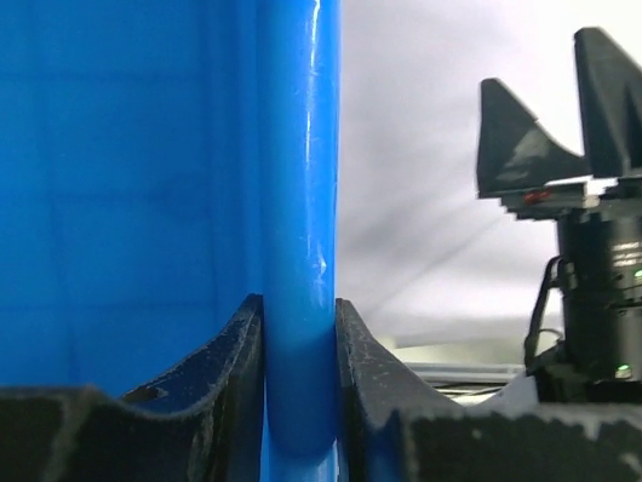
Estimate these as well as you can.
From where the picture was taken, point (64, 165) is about 19 cm away.
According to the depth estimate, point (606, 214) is 27 cm from the camera.
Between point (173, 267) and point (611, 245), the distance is 25 cm.
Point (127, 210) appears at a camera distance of 20 cm.
